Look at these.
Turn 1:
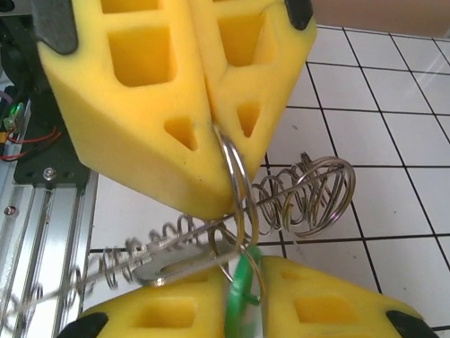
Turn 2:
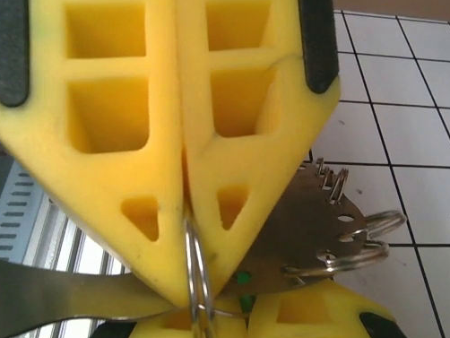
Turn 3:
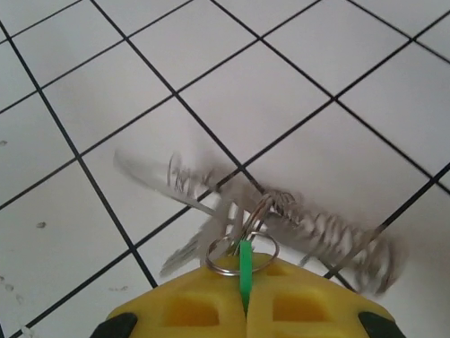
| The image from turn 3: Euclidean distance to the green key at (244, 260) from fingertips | 1.5 cm |
